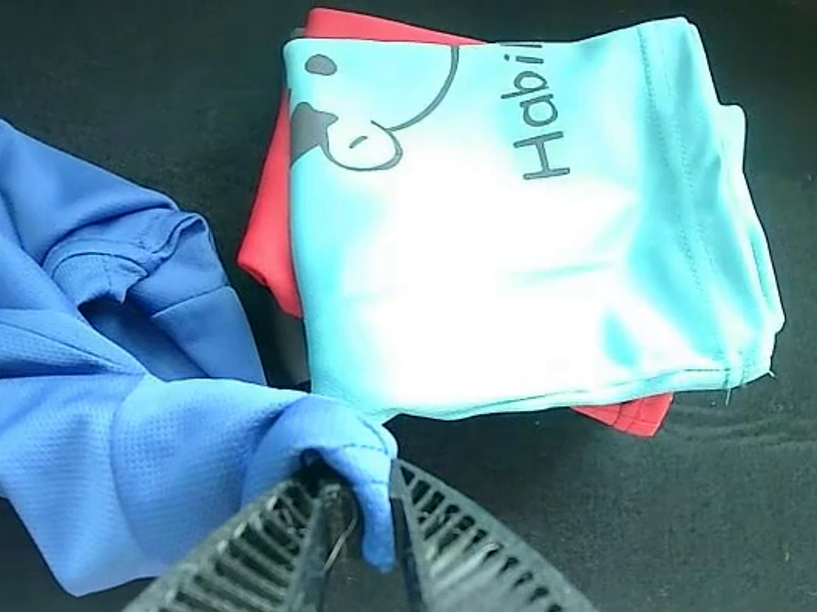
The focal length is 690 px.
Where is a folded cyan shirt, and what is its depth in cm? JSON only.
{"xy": [519, 232], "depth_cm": 25.2}
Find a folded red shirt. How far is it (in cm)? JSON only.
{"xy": [271, 232], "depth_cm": 24.2}
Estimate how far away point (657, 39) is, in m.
0.275
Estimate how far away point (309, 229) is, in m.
0.234
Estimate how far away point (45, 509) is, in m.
0.160
